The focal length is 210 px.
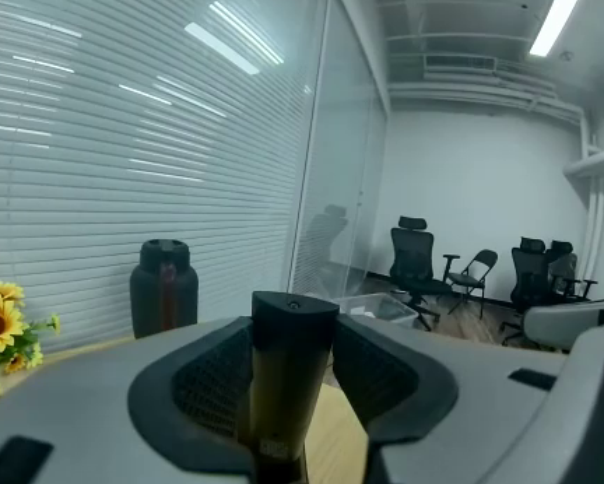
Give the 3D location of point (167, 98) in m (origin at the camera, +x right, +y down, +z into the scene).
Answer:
(-0.298, -0.307, 0.347)

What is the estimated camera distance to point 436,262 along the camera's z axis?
2.69m

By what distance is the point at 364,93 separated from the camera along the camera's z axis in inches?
59.24

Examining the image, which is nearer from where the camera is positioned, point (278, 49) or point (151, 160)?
point (151, 160)

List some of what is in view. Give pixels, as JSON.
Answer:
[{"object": "remote", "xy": [291, 381]}]

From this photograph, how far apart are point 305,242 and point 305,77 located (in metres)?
0.79

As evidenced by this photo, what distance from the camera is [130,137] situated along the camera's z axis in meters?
0.31

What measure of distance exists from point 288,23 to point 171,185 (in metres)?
0.79

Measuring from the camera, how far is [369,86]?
1642 mm

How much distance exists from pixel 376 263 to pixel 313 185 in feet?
7.72

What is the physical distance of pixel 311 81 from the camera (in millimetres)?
793

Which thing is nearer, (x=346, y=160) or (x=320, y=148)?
(x=320, y=148)

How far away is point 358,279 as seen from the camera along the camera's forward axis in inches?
102.56

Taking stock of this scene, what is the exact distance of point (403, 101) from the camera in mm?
2608

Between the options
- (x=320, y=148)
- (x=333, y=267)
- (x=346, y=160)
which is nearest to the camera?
(x=320, y=148)

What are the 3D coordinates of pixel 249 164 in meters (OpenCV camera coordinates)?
(-0.168, -0.246, 0.630)

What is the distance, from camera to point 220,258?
619 millimetres

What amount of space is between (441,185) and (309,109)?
100.21 inches
